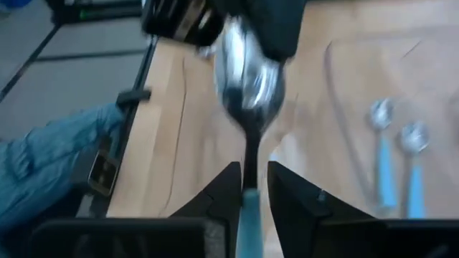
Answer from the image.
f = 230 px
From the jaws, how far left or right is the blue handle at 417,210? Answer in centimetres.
right: 18.7
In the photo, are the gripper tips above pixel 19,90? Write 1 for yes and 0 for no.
0
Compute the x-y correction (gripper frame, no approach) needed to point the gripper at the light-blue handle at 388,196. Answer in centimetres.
right: 16.5; down: 10.5
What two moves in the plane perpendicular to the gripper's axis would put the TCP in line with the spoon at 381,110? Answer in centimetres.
right: 19.7; down: 3.1
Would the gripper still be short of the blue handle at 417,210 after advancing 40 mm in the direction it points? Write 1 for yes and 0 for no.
1
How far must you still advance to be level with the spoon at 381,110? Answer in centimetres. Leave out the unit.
21.2
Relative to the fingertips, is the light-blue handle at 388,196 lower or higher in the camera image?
lower
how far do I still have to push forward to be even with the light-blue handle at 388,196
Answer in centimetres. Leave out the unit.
12.0
